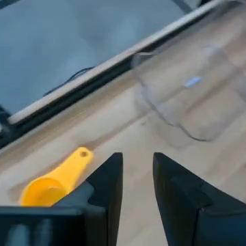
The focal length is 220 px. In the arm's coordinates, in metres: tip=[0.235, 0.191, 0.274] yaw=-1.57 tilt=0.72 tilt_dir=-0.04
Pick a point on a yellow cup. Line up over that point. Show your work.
Yellow cup: at (53, 185)
Going straight down, the gripper lands at: (120, 197)
Error right in the picture ~ -0.108 m
Error up in the picture ~ 0.016 m
Picture right, in the arm's axes = (cos(yaw), sin(yaw)) = (cos(-1.57), sin(-1.57)) = (0.001, -1.000)
Picture up, in the arm's axes = (-sin(yaw), cos(yaw)) = (1.000, 0.001)
Move = error right * picture right + error up * picture up = -0.108 * (0.001, -1.000) + 0.016 * (1.000, 0.001) = (0.016, 0.108) m
Target = tip + move = (0.235, 0.191) + (0.016, 0.108) = (0.251, 0.299) m
Length of the move = sqrt(0.016**2 + 0.108**2) = 0.109 m
Lined up before moving (within 0.02 m)? 0.109 >= 0.02, so no
